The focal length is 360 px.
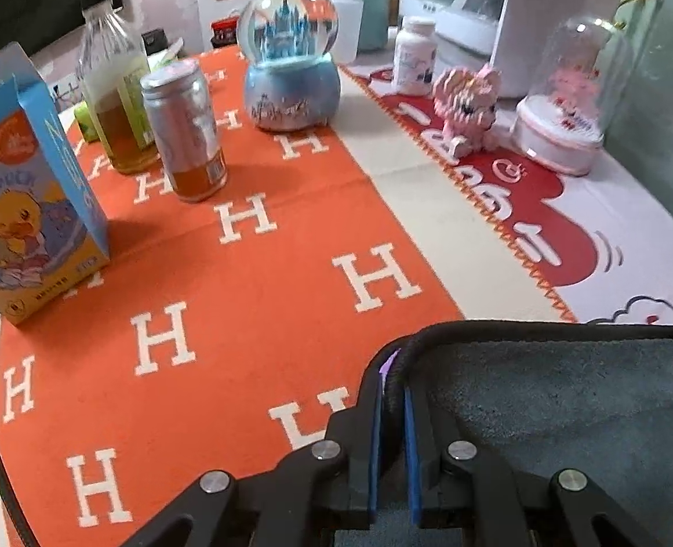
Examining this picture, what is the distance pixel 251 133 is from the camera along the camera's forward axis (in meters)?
0.351

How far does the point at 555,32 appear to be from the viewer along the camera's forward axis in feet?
0.771

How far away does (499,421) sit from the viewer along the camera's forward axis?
137 millimetres

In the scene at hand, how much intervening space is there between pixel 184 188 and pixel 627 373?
34.1 cm

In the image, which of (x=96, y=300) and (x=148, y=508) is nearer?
(x=148, y=508)

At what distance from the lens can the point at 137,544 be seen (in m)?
0.046

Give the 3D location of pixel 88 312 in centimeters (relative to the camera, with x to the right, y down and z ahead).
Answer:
(-19.2, 2.6, 22.5)

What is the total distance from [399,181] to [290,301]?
0.144 meters

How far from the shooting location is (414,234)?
256mm

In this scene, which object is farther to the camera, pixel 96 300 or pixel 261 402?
pixel 96 300

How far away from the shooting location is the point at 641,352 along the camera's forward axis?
14.6 centimetres

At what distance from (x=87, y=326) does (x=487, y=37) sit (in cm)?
48.8

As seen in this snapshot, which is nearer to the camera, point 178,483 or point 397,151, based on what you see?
point 178,483

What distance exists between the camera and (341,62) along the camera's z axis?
47.5 centimetres

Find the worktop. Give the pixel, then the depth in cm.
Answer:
(248, 293), 22.9 cm

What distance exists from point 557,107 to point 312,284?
1.005 feet

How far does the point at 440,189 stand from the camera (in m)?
0.286

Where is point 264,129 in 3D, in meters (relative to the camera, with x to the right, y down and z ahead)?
(-0.080, -0.153, 0.355)
